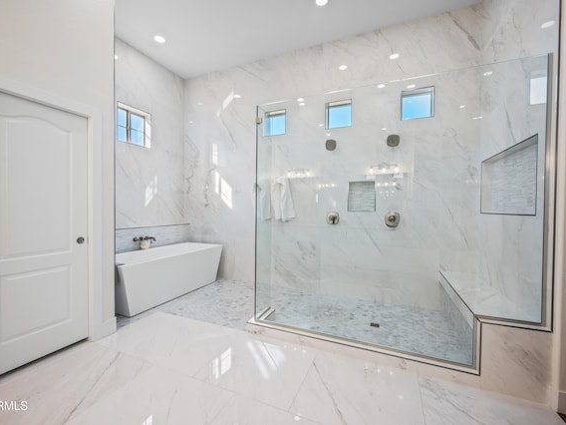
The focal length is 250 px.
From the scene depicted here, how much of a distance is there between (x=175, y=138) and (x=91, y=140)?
7.45 feet

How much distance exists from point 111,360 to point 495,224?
3.27 meters

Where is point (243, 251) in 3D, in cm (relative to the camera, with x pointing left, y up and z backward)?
(65, -64, -410)

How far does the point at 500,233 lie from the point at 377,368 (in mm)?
1484

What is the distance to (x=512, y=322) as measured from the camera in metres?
1.66

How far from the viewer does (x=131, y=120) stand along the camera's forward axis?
143 inches

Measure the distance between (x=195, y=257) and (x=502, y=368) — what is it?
10.7 feet

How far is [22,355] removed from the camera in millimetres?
1770

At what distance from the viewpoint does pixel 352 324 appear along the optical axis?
93.9 inches

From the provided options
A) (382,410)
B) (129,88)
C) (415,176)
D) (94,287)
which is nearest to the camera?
(382,410)

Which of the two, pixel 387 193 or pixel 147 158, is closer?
pixel 387 193

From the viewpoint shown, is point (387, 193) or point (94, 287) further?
point (387, 193)

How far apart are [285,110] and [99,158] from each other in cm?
197

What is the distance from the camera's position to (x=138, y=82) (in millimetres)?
3661

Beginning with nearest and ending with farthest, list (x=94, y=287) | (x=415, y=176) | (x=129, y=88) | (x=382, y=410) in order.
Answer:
(x=382, y=410) < (x=94, y=287) < (x=415, y=176) < (x=129, y=88)

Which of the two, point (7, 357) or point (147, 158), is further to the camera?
point (147, 158)

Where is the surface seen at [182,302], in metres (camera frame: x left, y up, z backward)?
(1.24, -1.11, -3.10)

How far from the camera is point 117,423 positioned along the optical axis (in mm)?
1331

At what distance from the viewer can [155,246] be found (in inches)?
153

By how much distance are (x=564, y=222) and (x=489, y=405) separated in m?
1.15

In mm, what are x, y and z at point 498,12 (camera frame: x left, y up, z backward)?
(-2061, 1915, -2494)

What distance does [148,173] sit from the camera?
12.7 ft

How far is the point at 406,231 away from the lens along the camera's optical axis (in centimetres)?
268
